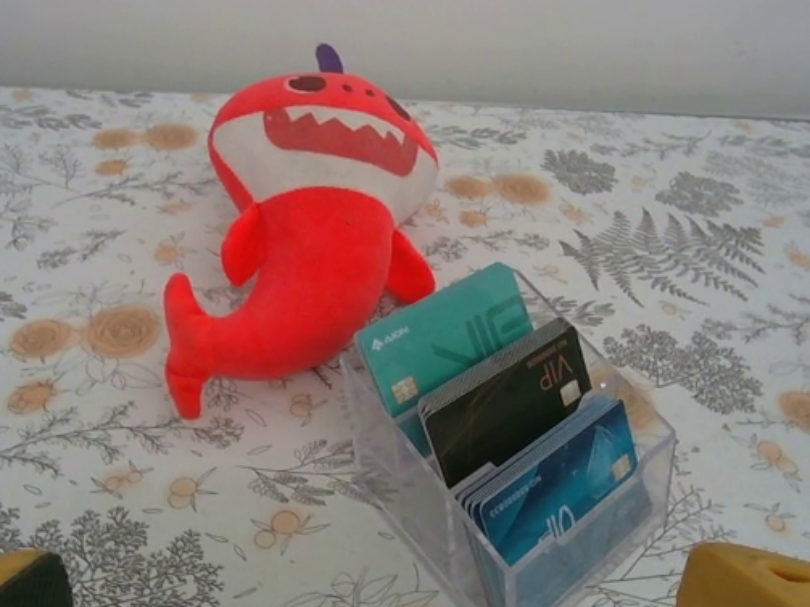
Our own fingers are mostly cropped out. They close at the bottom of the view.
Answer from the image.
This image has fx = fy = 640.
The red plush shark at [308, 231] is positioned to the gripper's left.
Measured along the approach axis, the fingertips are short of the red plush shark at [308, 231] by 9.2 inches.
